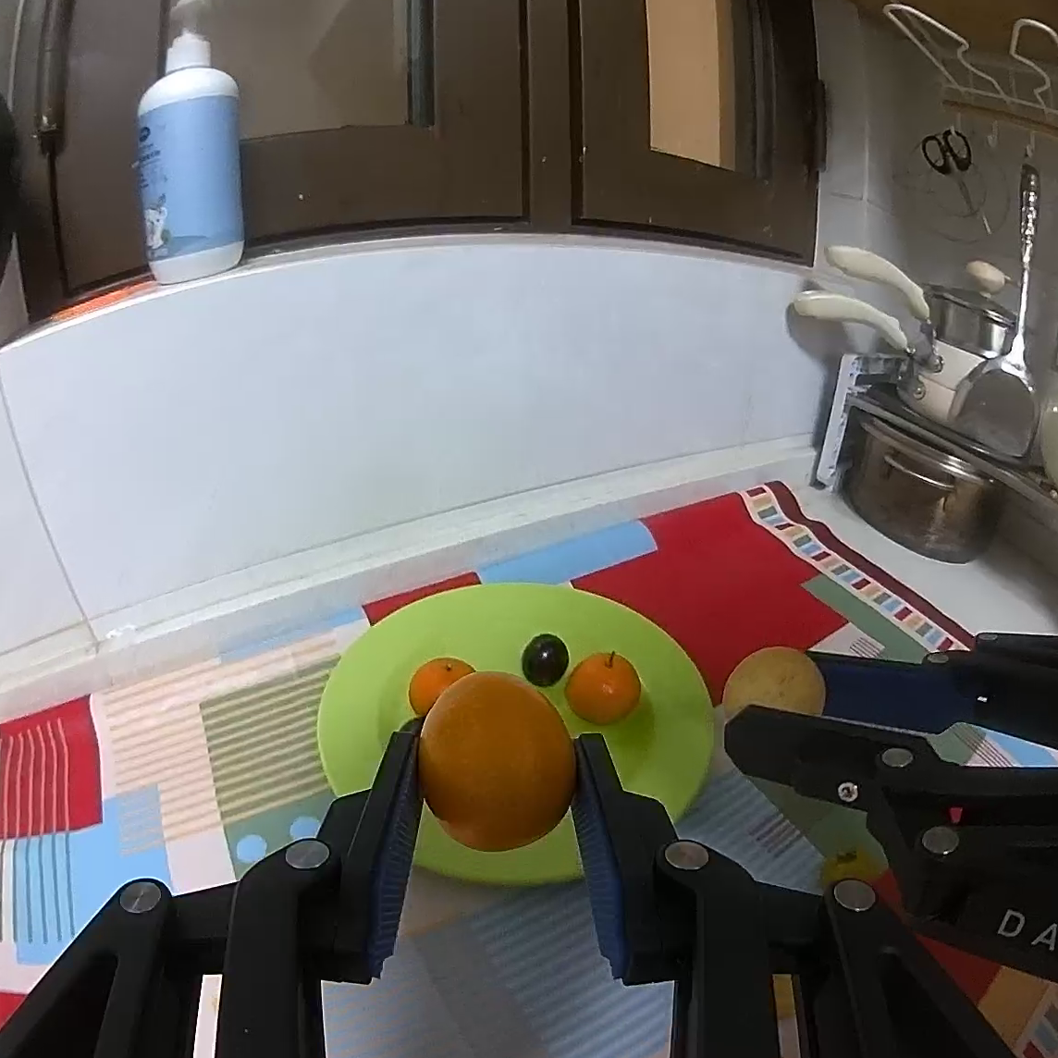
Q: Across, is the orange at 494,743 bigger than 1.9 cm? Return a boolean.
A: true
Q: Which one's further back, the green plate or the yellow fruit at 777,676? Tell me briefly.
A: The green plate is further away.
